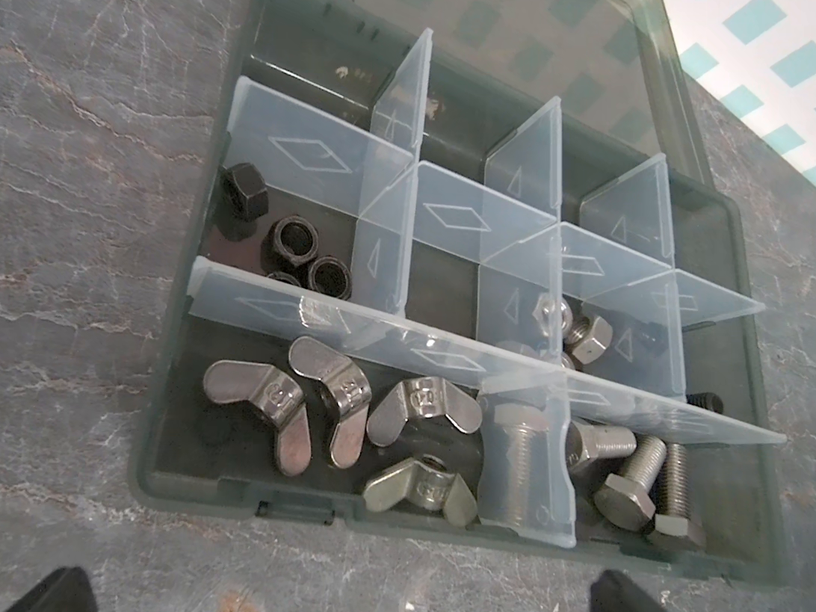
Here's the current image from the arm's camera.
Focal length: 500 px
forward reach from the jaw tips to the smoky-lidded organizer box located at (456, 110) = 8.4 in
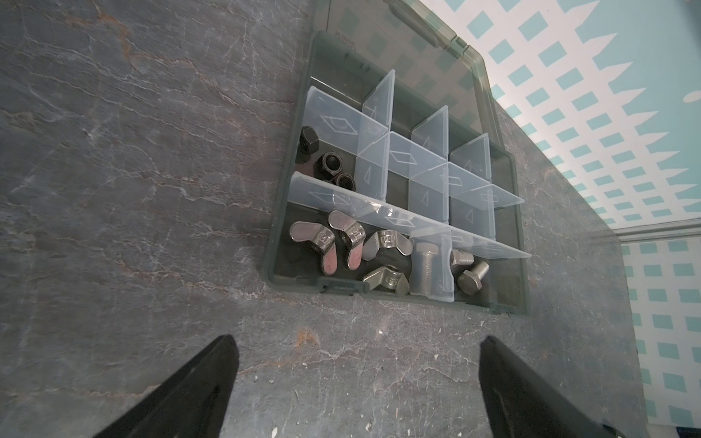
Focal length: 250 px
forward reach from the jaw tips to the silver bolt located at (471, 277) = 6.1 in
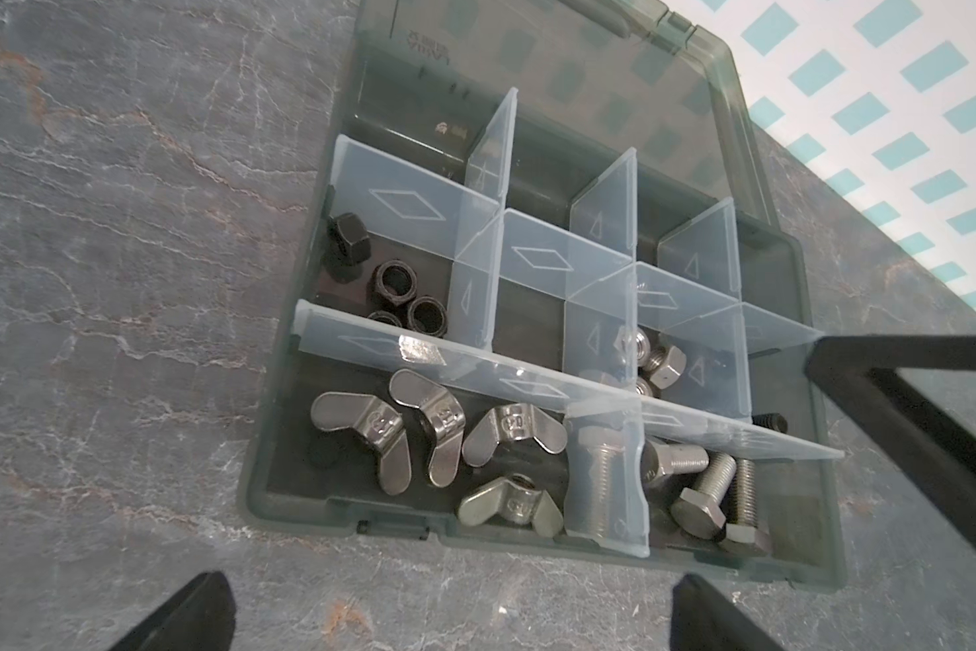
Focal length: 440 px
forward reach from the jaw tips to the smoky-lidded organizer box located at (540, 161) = 8.2 in
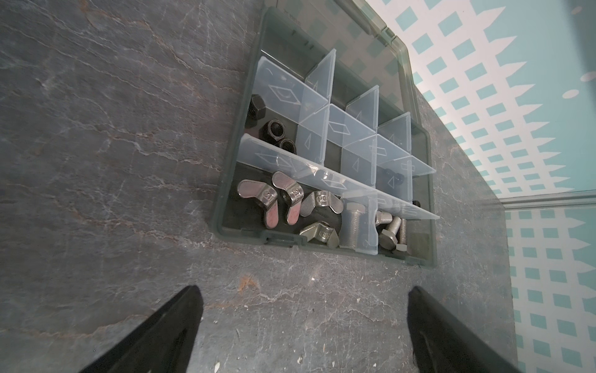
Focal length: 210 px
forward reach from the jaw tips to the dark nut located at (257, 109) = 5.6 in
